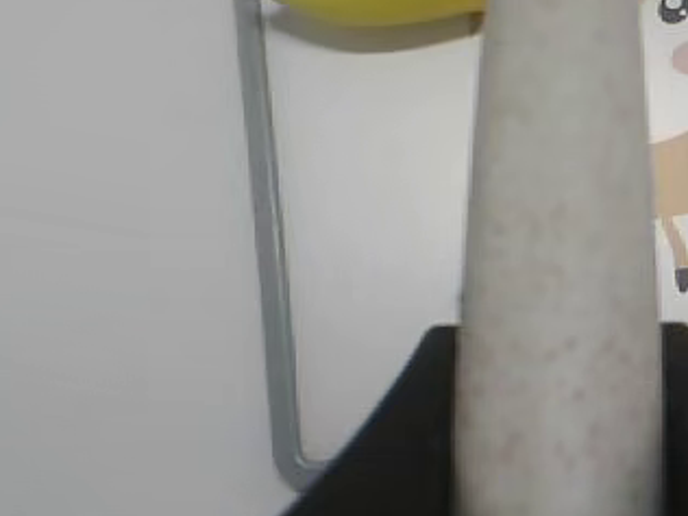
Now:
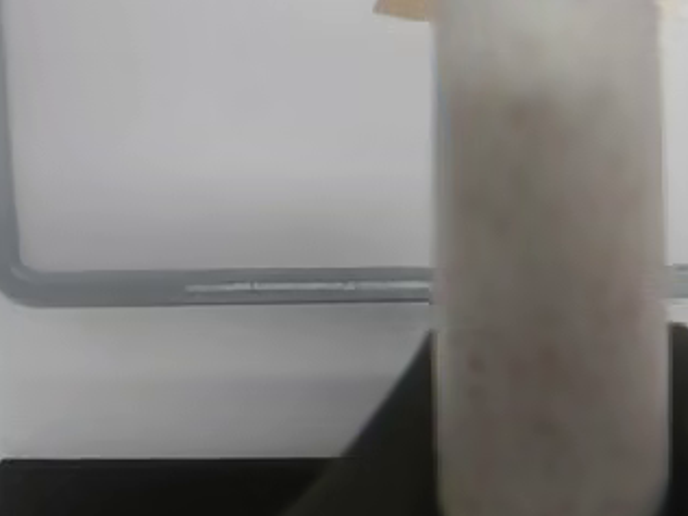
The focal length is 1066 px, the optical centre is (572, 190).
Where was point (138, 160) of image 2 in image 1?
[388, 353]
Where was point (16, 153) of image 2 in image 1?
[299, 361]
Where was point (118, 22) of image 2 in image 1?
[370, 254]
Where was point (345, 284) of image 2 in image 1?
hidden
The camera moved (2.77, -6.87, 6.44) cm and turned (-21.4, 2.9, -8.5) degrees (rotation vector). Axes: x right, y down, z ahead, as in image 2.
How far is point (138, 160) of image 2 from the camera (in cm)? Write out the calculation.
Same point in image 1: (388, 353)
Lens distortion: small
Without the rotation = (388, 353) rotated by (21.4, -2.9, 8.5) degrees = (335, -84)
Shift in y = -84 - 160 = -244 px
Pixels from centre = -84 - 190 = -274 px
Depth = (focal length × move down - pixels from centre × move ahead) / shift = (1066 × (-6.87) - (-274) × 6.44) / (-244) = (-7323.42 - (-1764.56)) / (-244) = -5558.86 / (-244) = 22.8 cm
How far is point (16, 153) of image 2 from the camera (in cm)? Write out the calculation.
Same point in image 1: (299, 361)
Lens distortion: small
Without the rotation = (299, 361) rotated by (21.4, -2.9, 8.5) degrees = (242, -90)
Shift in y = -90 - 153 = -243 px
Pixels from centre = -90 - 190 = -280 px
Depth = (focal length × move down - pixels from centre × move ahead) / shift = (1066 × (-6.87) - (-280) × 6.44) / (-243) = (-7323.42 - (-1803.2)) / (-243) = -5520.22 / (-243) = 22.7 cm
